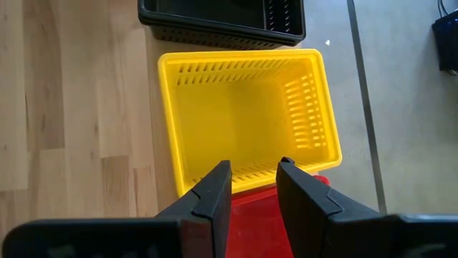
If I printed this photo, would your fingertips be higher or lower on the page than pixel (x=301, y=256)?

higher

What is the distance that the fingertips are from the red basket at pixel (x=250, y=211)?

16.3 centimeters

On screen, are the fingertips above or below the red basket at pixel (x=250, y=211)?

above

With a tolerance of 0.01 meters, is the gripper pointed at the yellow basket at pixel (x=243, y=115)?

no

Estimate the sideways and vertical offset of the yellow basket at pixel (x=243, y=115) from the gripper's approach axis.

0.2 centimeters right, then 2.5 centimeters down

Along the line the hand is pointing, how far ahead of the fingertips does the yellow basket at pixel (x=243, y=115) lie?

16.5 centimeters

